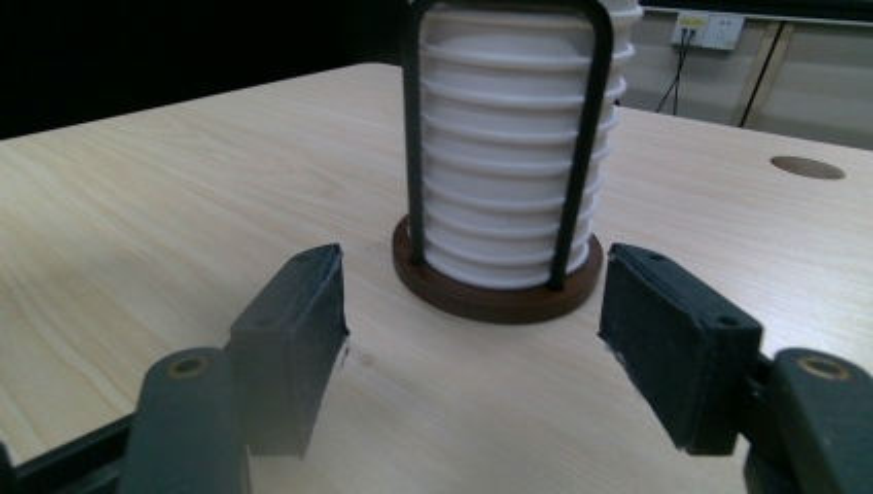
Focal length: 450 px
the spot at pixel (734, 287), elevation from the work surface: 0.0 cm
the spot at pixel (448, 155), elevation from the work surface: 6.9 cm
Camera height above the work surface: 13.3 cm
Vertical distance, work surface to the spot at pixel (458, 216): 4.4 cm
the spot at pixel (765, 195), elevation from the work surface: 0.0 cm
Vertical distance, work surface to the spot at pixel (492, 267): 2.3 cm
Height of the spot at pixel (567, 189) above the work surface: 6.0 cm
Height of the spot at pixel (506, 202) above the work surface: 5.4 cm
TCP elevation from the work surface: 6.7 cm
